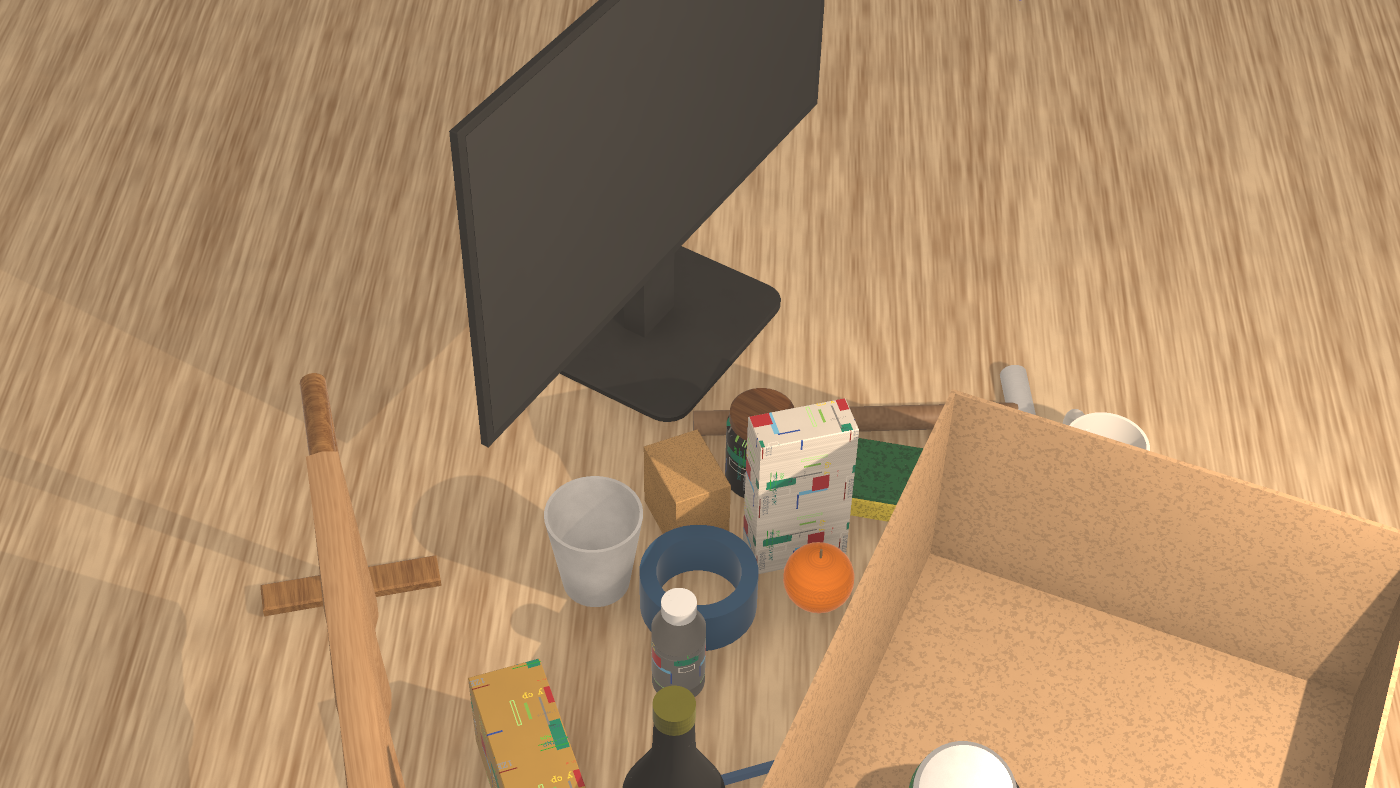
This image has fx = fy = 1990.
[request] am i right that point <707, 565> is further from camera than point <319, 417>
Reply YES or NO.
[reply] YES
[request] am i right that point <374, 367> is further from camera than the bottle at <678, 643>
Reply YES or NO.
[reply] YES
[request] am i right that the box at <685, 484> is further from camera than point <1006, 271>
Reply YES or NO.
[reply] NO
